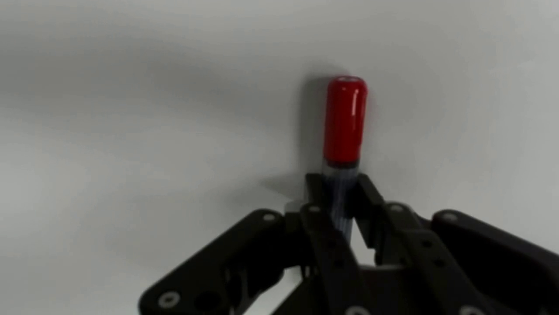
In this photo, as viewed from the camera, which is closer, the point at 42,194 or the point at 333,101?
the point at 333,101

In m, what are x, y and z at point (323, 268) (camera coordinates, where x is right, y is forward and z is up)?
(0.011, 0.086, -0.029)

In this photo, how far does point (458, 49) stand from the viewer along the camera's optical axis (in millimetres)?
142

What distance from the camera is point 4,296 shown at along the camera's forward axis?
0.715 ft

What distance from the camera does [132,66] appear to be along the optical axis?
15.0 centimetres

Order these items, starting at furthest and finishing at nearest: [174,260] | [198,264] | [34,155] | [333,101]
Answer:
[174,260] > [34,155] > [333,101] > [198,264]

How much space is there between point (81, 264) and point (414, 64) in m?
0.225

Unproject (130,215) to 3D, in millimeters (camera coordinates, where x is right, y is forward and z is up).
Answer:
(-87, 186, -33)

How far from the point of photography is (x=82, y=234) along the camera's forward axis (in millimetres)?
193

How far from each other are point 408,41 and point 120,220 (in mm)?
180

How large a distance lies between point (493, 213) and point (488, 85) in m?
0.074

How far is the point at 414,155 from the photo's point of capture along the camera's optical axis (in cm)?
16.5

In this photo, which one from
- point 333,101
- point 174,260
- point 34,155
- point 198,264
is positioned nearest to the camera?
point 198,264

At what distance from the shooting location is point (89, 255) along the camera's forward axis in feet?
0.655

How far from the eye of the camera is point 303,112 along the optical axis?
157mm

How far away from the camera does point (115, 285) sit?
0.210m

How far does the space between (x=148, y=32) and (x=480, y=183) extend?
7.14 inches

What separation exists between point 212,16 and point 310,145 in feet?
0.248

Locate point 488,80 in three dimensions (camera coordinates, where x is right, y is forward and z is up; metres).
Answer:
(0.095, 0.148, 0.036)

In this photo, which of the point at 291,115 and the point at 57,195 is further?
the point at 57,195

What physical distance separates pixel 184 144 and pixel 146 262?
87mm

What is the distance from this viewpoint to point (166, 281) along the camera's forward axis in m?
0.088
